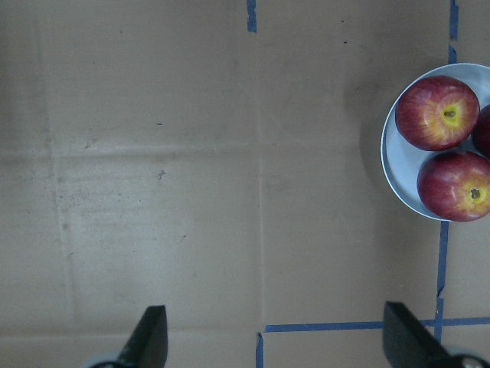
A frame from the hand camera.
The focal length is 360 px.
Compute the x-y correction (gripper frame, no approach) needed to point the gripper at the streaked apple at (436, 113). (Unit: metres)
You'd move 0.175 metres to the right and 0.109 metres up.

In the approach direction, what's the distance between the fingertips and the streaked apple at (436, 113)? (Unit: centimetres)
The streaked apple at (436, 113): 20.5 centimetres.

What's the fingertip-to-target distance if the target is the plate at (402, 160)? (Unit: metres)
It measures 0.321 metres.

